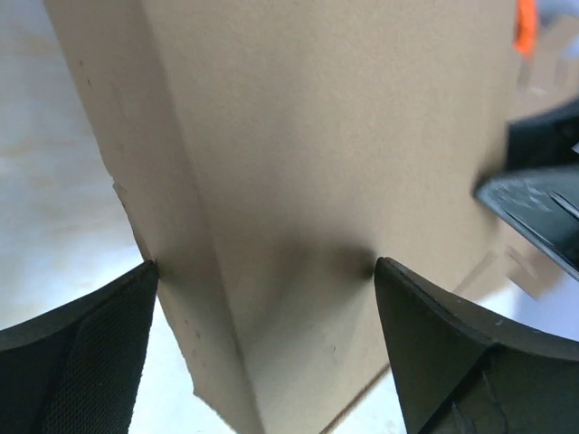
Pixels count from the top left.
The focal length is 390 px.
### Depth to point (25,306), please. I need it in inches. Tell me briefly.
Point (25,306) is at a depth of 8.7 in.

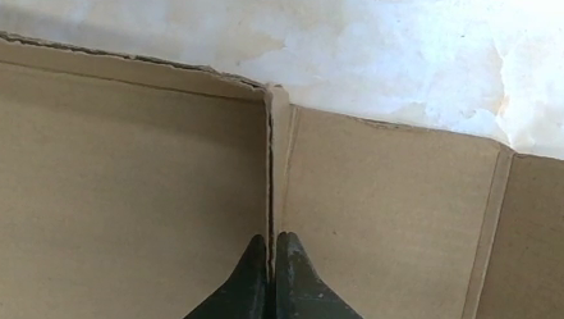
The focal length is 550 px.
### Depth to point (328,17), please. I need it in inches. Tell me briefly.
Point (328,17) is at a depth of 6.4 in.

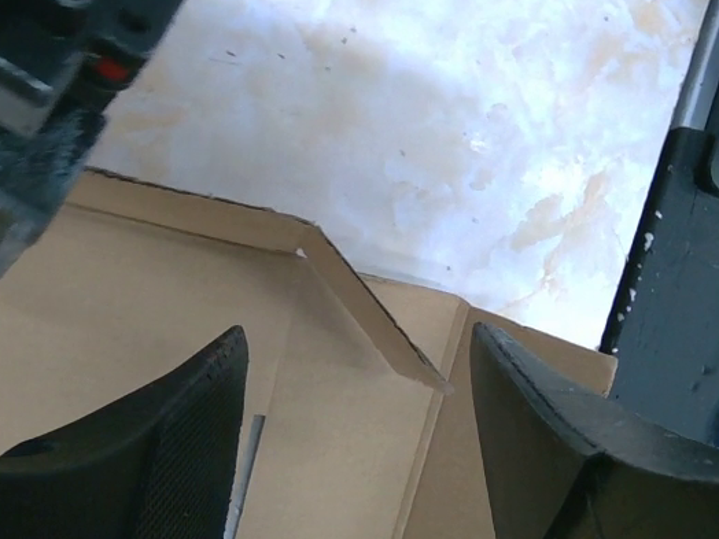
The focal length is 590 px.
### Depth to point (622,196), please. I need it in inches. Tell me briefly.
Point (622,196) is at a depth of 9.8 in.

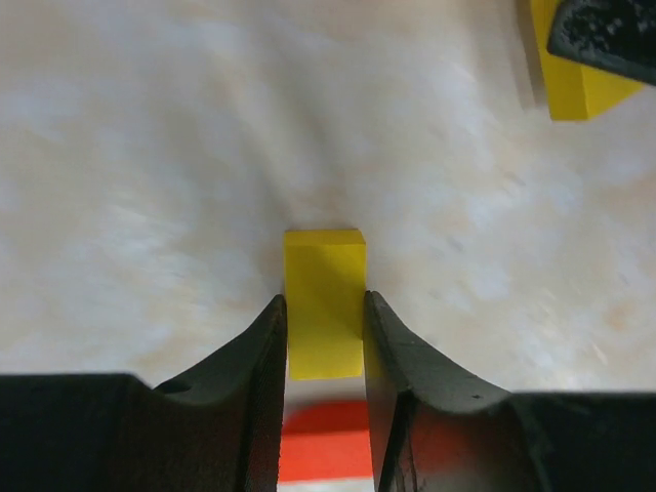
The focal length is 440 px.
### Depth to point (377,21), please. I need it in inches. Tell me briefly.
Point (377,21) is at a depth of 4.8 in.

